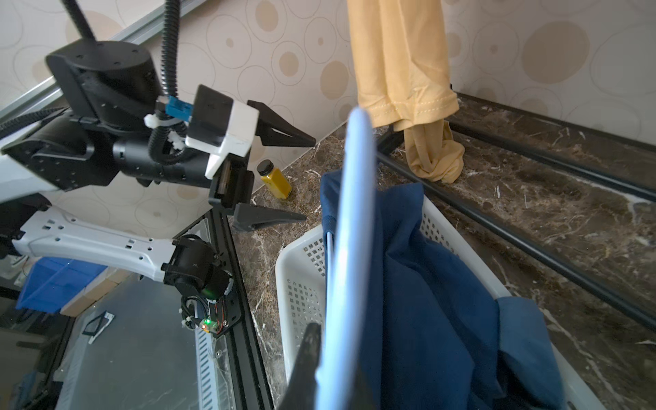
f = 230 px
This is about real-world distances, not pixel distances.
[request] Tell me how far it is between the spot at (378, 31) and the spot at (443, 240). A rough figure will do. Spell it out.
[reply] Two hundred fifty-six millimetres
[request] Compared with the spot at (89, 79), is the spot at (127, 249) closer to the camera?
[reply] No
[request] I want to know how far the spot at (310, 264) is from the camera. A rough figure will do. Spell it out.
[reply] Four hundred fifteen millimetres
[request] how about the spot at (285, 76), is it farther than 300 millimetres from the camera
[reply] Yes
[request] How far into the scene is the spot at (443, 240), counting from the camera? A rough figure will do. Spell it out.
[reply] Three hundred nineteen millimetres
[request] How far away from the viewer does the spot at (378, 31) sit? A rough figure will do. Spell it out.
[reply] One hundred seventy-three millimetres
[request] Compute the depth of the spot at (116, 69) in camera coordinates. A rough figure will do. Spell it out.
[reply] One hundred seventy-nine millimetres
